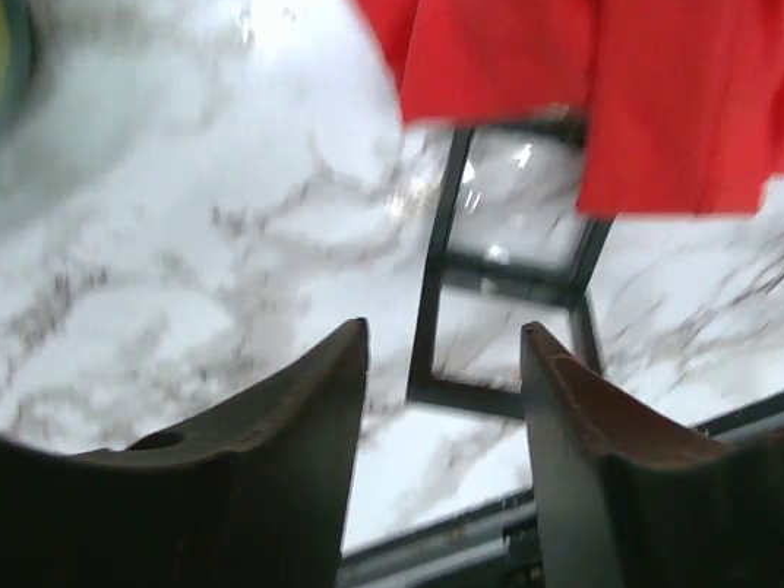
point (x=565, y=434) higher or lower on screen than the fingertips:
lower
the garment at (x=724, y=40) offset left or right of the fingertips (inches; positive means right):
3.1
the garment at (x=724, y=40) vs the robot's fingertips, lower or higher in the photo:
higher
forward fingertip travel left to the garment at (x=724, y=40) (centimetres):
6.7
